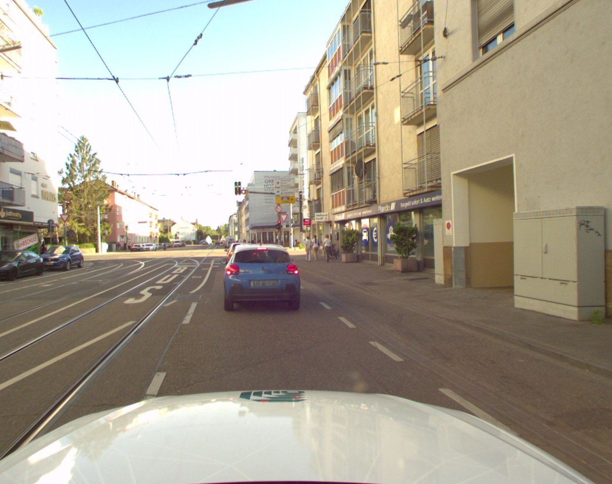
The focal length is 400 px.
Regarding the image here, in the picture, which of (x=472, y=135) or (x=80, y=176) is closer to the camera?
(x=472, y=135)

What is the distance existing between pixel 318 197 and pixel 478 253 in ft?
70.7

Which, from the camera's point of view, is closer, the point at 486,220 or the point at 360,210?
the point at 486,220

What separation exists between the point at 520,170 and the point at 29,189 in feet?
100.0

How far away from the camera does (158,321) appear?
24.4 ft

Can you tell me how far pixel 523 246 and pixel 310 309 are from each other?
4.36 meters

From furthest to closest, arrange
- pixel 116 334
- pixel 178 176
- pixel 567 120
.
1. pixel 178 176
2. pixel 567 120
3. pixel 116 334

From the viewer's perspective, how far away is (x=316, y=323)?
7530mm

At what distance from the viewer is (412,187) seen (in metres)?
16.3

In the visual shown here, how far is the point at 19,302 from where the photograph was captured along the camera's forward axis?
33.4 feet

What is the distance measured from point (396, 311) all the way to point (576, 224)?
3471 mm

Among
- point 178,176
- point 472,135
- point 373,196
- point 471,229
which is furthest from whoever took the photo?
point 178,176

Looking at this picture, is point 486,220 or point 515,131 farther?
point 486,220

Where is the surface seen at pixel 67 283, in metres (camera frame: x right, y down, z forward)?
(-9.92, 1.69, 15.54)

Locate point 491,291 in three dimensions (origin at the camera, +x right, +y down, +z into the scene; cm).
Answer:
(459, 121, 1052)

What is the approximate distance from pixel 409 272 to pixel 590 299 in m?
8.82

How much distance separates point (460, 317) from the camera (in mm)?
7486

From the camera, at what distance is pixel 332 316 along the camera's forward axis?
329 inches

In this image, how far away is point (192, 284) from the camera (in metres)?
14.1

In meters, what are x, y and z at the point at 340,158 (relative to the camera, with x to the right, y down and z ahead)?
(1.91, -4.86, 23.75)

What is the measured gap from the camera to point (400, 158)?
1739 cm

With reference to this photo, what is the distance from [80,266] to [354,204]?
19.0 m

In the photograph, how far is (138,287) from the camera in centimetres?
1366
